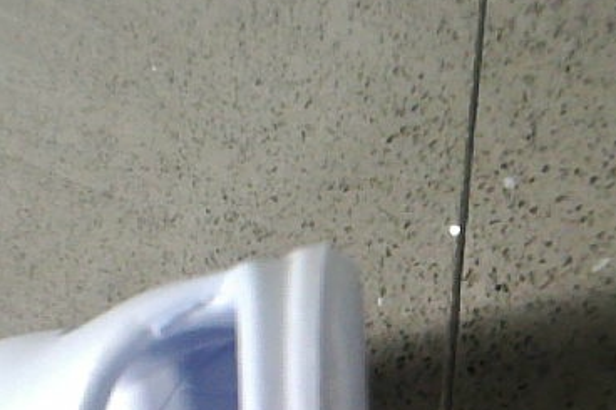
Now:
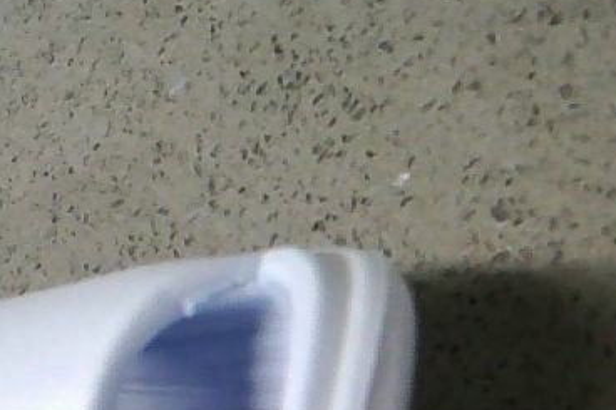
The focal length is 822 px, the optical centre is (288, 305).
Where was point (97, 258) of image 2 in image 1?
hidden
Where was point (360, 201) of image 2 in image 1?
hidden
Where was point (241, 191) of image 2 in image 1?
hidden
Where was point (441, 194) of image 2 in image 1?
hidden
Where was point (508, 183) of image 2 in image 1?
hidden
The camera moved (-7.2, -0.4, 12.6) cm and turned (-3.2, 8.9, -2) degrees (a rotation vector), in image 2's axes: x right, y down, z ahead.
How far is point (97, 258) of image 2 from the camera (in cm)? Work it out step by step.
Match in image 1: hidden, so can't triangulate
Depth by eye ~ 22.4 cm
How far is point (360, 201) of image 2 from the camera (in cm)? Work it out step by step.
Match in image 1: hidden, so can't triangulate
Depth by eye ~ 17.6 cm
